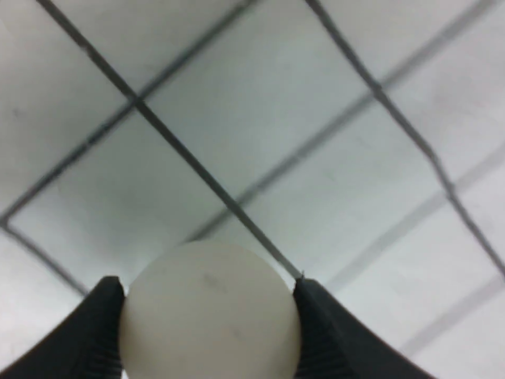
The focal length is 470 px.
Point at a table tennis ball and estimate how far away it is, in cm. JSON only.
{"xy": [210, 327], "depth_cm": 9.1}
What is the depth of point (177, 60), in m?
0.113
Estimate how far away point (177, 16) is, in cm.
11.0
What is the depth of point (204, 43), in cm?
11.3
